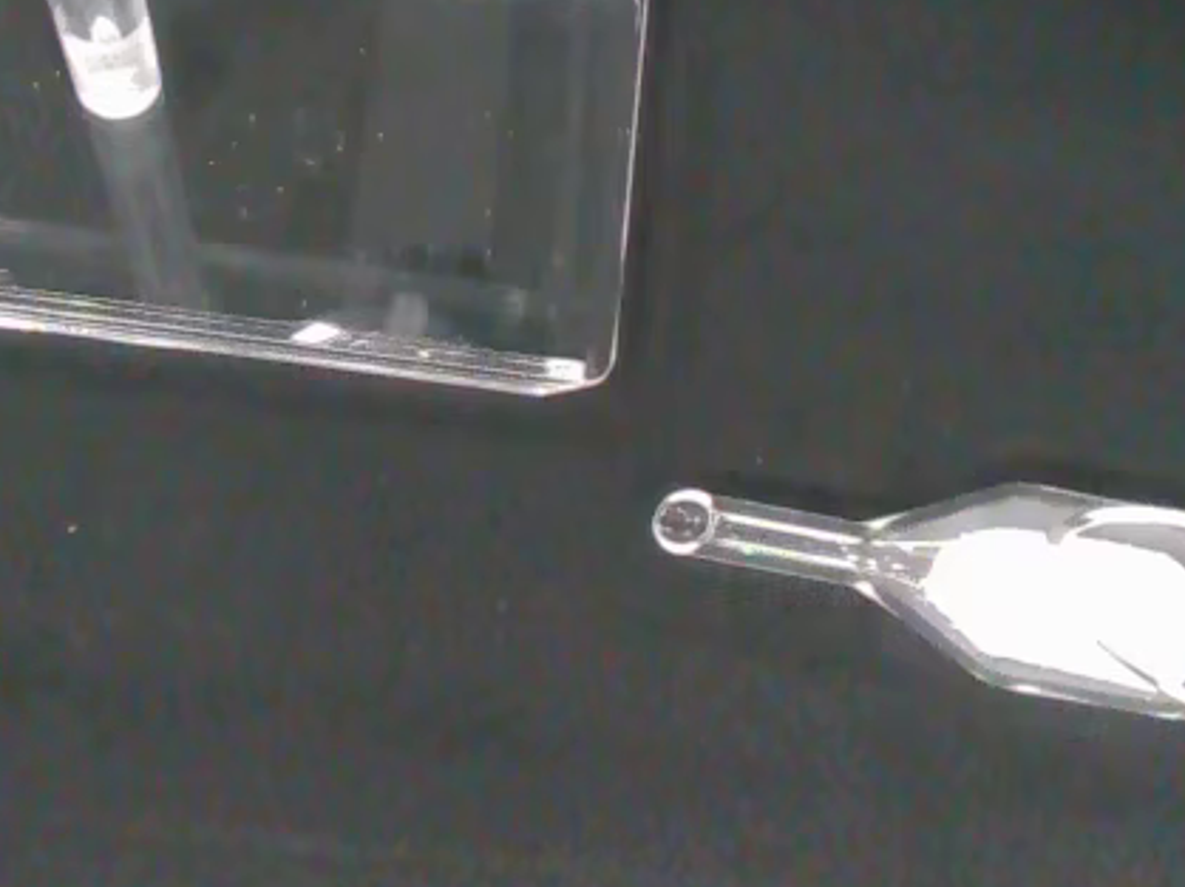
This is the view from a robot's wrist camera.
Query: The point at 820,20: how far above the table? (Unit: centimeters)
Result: Its height is 0.0 centimetres.
